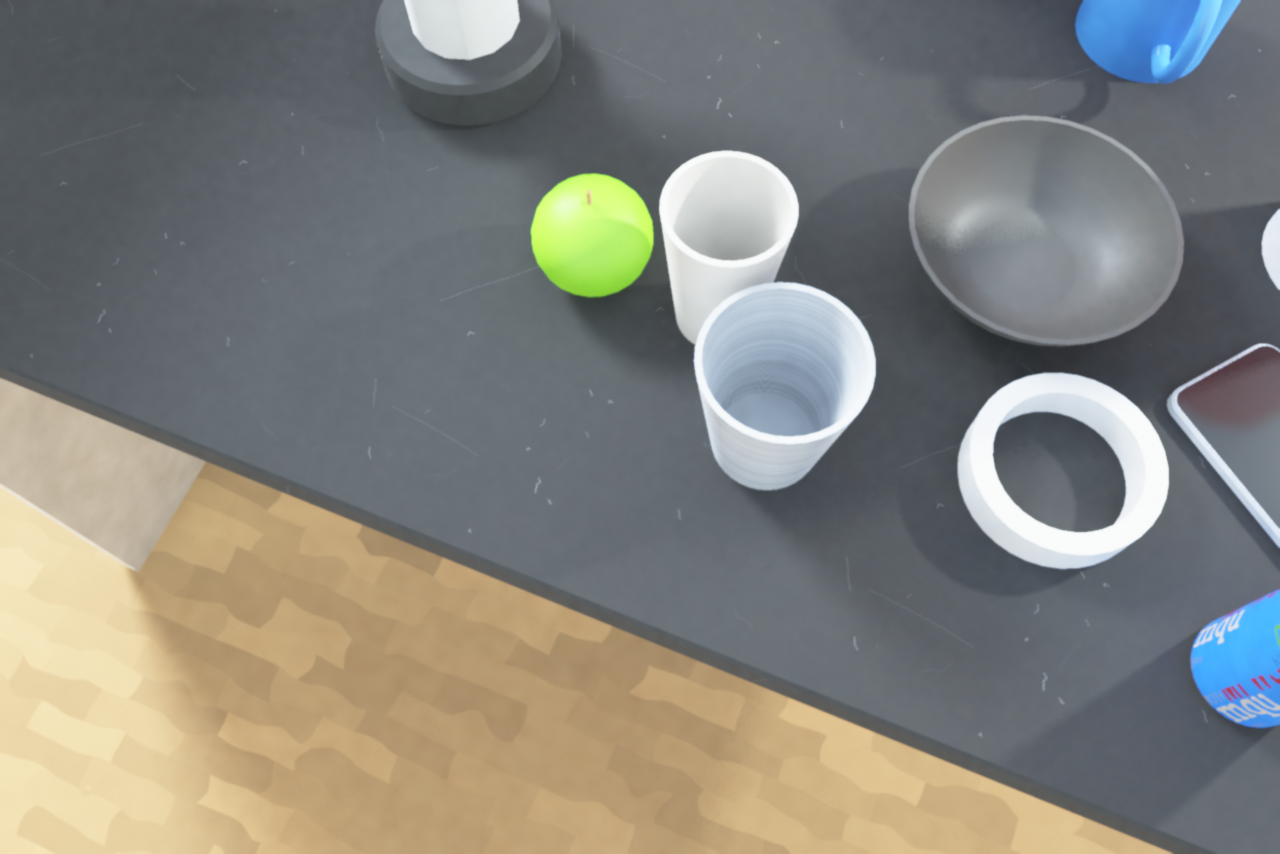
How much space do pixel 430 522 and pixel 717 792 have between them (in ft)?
2.600

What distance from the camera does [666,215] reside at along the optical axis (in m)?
0.511

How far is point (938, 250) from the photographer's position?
23.88 inches

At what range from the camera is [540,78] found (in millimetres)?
650

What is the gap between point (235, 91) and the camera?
2.205ft

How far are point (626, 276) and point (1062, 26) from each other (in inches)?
13.48

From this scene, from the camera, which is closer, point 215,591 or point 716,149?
point 716,149

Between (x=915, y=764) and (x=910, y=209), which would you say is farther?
(x=915, y=764)

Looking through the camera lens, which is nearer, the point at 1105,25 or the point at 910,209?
the point at 910,209

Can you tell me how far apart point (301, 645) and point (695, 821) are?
1.675 ft

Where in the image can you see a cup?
(780,380)

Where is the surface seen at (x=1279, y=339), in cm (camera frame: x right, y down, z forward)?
(35.2, -4.8, 59.7)

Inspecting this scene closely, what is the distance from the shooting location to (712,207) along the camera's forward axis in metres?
0.556

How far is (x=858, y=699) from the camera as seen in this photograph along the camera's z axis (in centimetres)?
52.2

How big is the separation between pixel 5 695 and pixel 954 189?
4.040 feet

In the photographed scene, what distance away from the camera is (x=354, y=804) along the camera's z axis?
1232 mm

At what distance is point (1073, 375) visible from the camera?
0.563 metres

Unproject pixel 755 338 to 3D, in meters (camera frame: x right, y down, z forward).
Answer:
(0.057, -0.044, 0.538)
